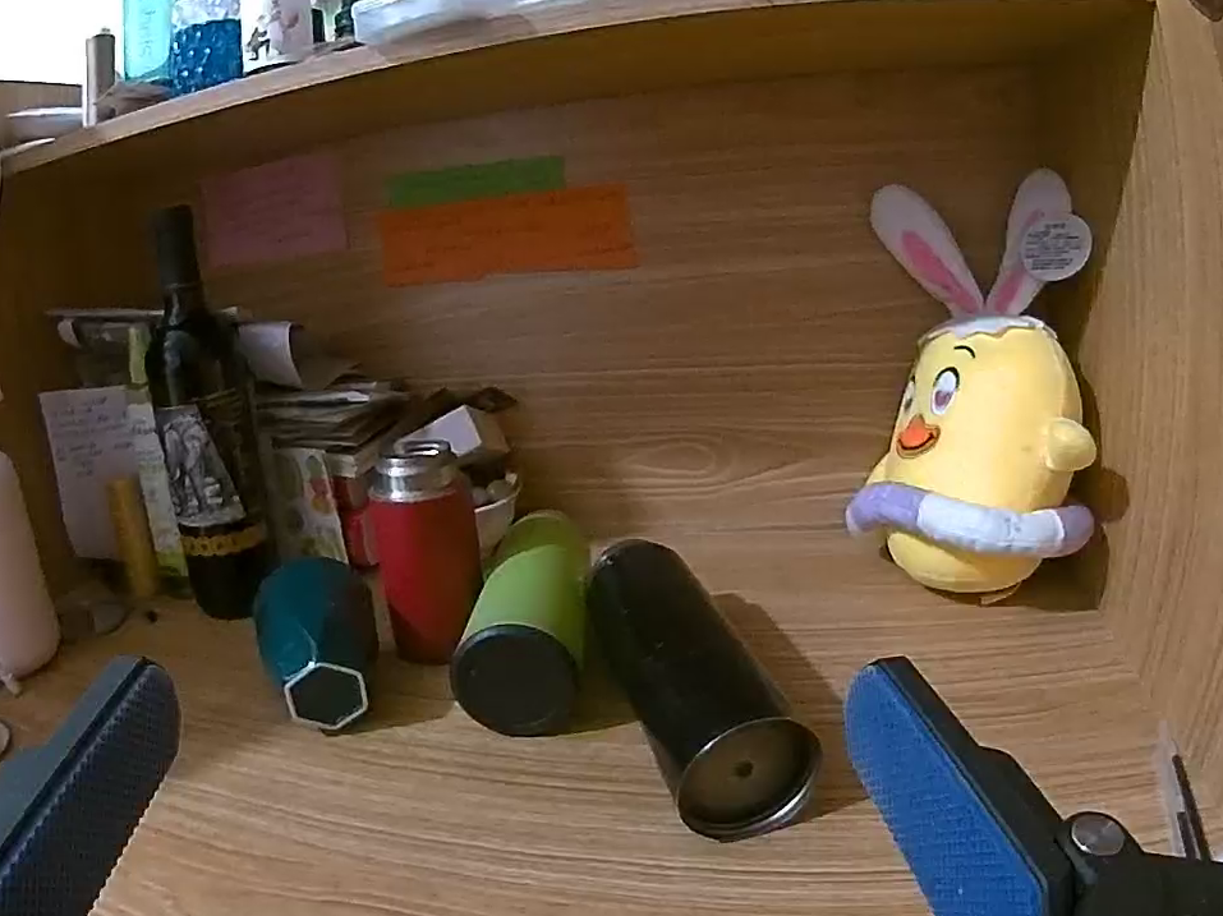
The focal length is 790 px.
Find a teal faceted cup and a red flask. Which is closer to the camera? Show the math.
Teal faceted cup: at (313, 636), depth ≈ 39.8 cm
Red flask: at (419, 555), depth ≈ 44.6 cm
Depths: 39.8 < 44.6
Answer: teal faceted cup
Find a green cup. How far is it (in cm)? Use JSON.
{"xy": [525, 624], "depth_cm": 37.6}
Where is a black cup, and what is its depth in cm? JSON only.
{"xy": [699, 689], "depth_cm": 31.0}
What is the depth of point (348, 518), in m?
0.588
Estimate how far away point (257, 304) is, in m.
0.689
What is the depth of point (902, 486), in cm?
42.3
